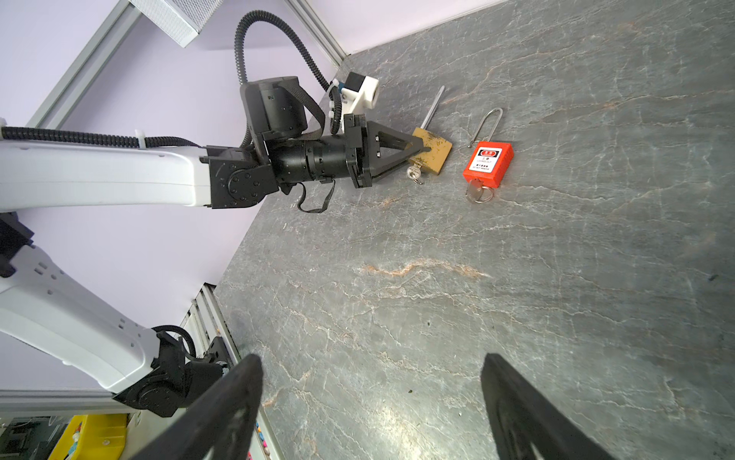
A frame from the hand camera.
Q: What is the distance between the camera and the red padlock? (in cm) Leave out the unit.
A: 29.2
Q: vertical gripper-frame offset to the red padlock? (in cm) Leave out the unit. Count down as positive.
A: -0.9
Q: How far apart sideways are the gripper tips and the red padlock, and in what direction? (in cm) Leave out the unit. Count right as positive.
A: +13.6
